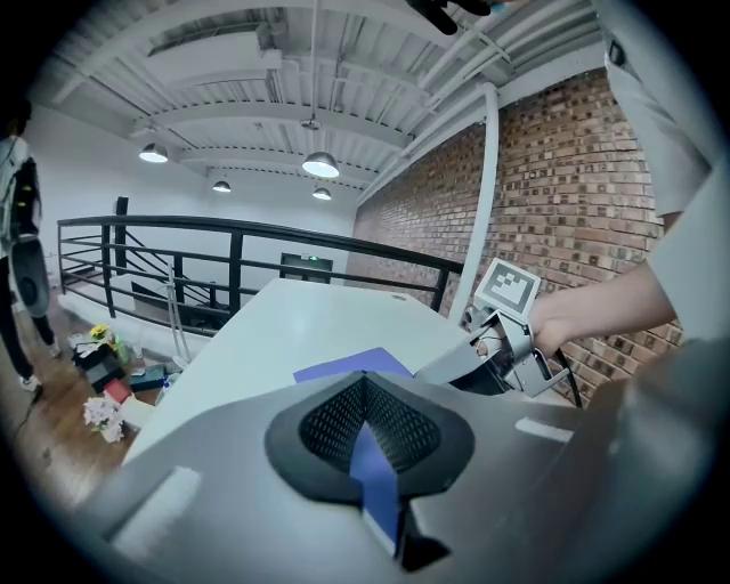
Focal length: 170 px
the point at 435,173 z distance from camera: 1.67 m
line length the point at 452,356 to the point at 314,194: 4.93 m
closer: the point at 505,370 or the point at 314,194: The point at 505,370
